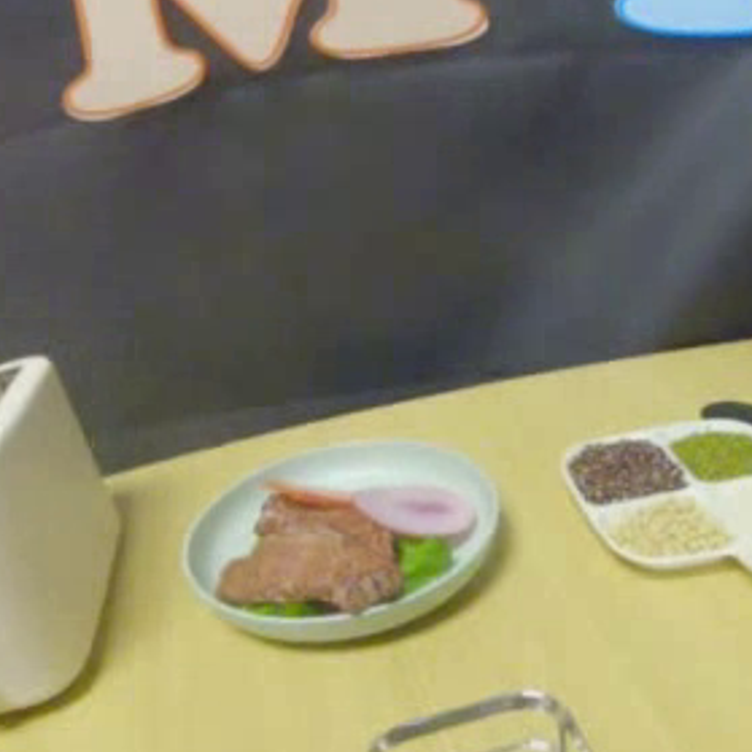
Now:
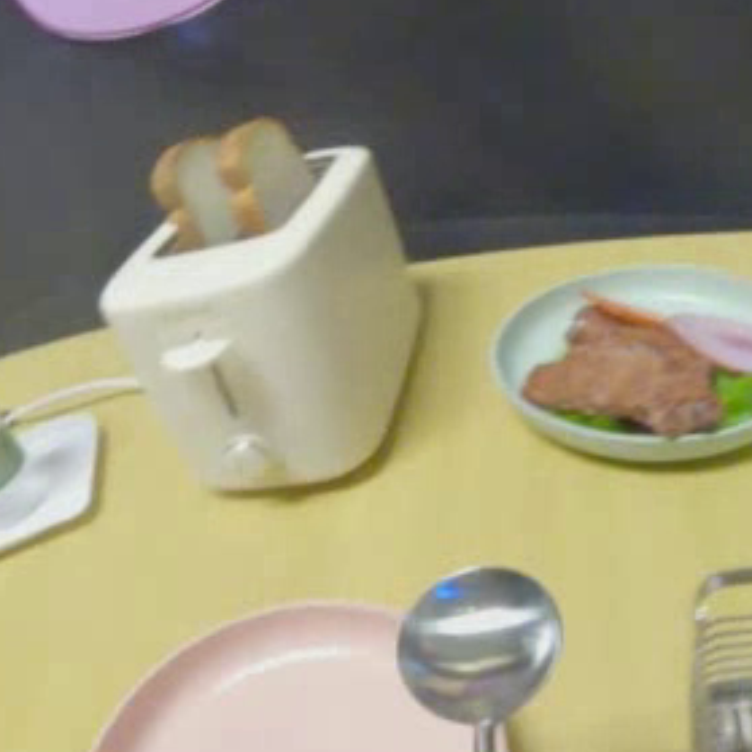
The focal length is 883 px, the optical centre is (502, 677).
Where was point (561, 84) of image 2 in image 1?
[229, 273]
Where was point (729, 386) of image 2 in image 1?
[413, 552]
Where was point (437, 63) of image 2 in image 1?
[131, 249]
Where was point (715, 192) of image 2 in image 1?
[385, 363]
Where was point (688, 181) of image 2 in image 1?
[358, 356]
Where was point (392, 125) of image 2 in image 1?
[91, 317]
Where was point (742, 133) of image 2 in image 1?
[404, 299]
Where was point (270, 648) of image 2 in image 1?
out of view
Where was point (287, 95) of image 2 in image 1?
out of view
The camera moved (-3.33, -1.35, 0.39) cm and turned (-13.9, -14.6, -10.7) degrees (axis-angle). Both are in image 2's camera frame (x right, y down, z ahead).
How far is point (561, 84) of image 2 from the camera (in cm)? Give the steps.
Same point in image 1: (229, 273)
Lens distortion: too large to triangulate
Estimated depth ~ 56.9 cm
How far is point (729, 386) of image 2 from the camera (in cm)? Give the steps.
Same point in image 1: (413, 552)
Lens distortion: too large to triangulate
Estimated depth ~ 47.8 cm
